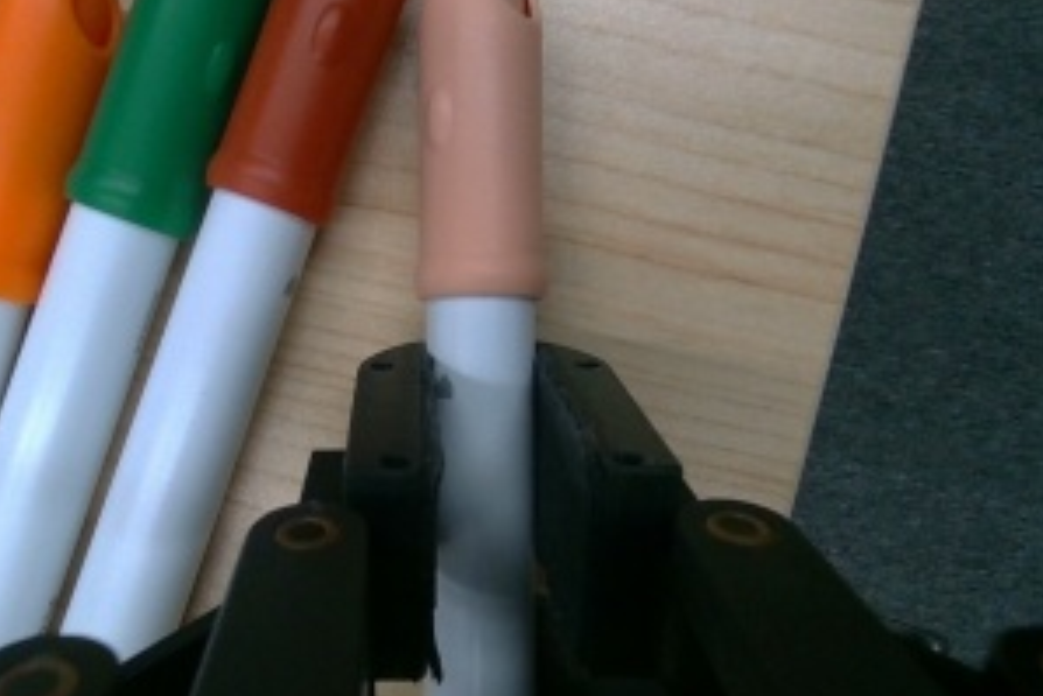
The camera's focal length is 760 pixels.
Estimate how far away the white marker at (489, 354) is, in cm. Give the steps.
Real size ≈ 1.1 cm
Edge pixels: (432, 354), (533, 354)
Size in the image = 533 − 432 = 101 px
Distance from the camera = focal length × real size / size in the image = 760 × 1.1 / 101 = 8.3 cm
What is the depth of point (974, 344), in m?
0.75
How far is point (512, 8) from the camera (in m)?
0.08
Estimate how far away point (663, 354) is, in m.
0.11
